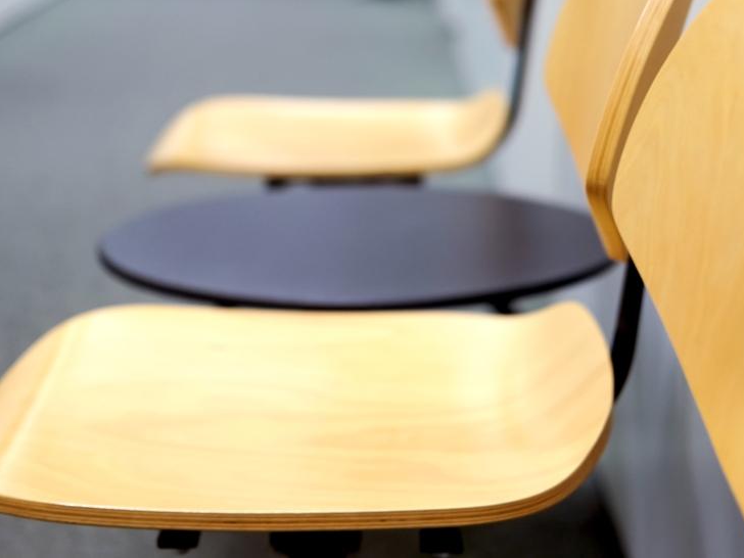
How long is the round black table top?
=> approximately 0.40 meters
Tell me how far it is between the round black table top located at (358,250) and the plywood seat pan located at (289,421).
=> approximately 0.31 meters
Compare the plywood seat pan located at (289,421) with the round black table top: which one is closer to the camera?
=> the plywood seat pan
